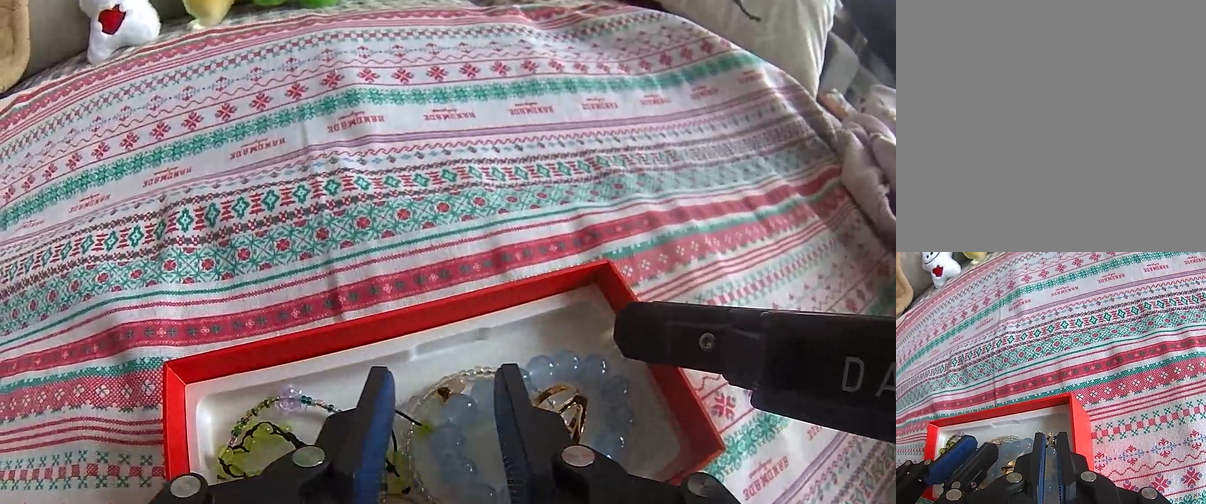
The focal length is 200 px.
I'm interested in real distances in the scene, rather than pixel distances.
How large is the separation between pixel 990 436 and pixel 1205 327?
0.852 feet

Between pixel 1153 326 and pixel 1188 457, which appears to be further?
pixel 1153 326

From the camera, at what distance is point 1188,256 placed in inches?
7.87

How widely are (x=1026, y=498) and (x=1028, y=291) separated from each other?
0.942ft

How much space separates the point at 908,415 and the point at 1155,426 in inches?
15.86

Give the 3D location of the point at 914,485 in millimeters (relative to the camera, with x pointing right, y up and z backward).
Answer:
(-113, -87, -114)

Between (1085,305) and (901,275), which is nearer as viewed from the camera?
(1085,305)

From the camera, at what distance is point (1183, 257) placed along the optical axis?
0.204 metres

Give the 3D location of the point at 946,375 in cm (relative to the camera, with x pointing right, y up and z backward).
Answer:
(-16.7, 0.5, -28.4)

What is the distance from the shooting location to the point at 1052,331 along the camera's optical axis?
0.240 metres

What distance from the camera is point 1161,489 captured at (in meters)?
0.123

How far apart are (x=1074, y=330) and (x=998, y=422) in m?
0.137

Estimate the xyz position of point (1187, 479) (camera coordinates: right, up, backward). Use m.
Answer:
(0.113, -0.081, -0.117)

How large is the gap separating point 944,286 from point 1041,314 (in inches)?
12.41

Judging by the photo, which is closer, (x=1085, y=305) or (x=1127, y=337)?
(x=1127, y=337)

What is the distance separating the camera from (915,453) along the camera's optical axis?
241mm

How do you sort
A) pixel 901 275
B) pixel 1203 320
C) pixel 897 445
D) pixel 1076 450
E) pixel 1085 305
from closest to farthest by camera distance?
1. pixel 1076 450
2. pixel 1203 320
3. pixel 1085 305
4. pixel 897 445
5. pixel 901 275

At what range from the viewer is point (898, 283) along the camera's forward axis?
20.89 inches

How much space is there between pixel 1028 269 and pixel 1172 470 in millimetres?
345

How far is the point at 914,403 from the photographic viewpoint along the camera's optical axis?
0.311 meters

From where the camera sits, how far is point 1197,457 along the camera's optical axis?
0.396 feet

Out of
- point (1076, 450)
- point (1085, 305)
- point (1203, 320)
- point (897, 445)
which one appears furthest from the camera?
point (897, 445)

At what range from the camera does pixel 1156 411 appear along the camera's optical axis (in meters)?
0.158
